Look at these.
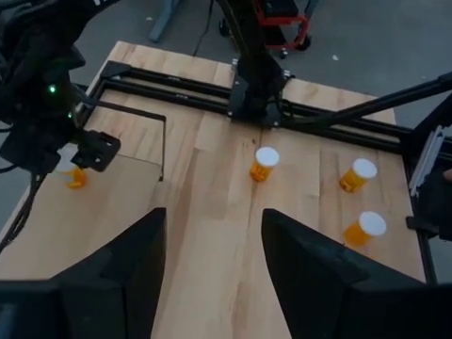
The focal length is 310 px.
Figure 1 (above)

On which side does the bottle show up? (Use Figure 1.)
left
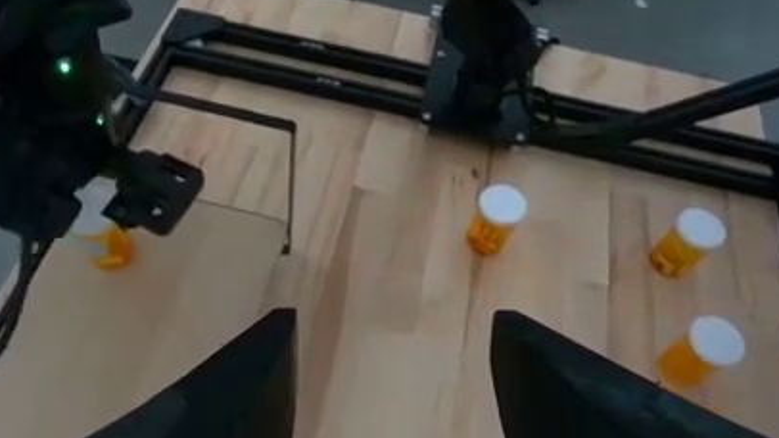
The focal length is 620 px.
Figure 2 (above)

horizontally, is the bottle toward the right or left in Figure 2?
left
